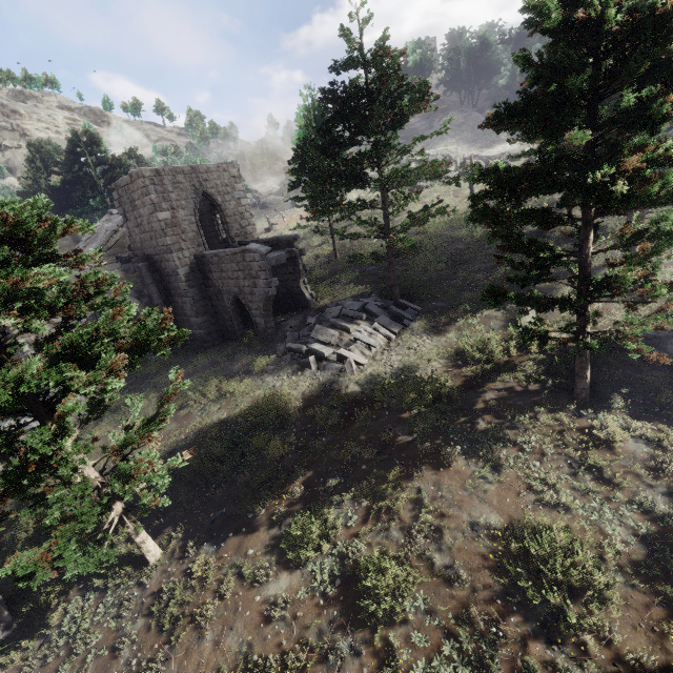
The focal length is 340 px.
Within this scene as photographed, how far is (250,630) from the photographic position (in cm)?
665

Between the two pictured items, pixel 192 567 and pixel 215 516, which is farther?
pixel 215 516

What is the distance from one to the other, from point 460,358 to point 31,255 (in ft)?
38.8

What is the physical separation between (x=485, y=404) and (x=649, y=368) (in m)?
4.84

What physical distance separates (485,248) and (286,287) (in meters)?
12.5

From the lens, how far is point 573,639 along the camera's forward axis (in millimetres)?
5270

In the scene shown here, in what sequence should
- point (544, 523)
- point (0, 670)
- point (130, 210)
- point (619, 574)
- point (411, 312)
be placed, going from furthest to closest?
point (130, 210) → point (411, 312) → point (0, 670) → point (544, 523) → point (619, 574)

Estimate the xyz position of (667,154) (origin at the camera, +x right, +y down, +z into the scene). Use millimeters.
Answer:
(5175, -2855, 5266)

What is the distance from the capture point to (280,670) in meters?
6.05

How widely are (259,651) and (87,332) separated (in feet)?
21.9

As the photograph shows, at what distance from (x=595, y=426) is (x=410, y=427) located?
4.49m

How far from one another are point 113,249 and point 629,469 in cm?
3114

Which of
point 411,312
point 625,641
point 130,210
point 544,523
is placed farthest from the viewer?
point 130,210

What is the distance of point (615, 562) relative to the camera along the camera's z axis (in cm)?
597

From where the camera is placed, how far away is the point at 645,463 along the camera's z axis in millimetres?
7305

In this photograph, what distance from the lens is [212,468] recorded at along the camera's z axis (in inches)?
431

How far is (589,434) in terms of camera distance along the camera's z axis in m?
8.21

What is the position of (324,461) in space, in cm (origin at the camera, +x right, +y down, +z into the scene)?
(-34, 355, 959)

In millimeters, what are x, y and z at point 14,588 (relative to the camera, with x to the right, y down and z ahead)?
(-9271, 7245, 9680)

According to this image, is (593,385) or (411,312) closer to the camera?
(593,385)

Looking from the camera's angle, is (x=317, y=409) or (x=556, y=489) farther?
(x=317, y=409)

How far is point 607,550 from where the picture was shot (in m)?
6.07

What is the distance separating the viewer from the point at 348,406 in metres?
11.4
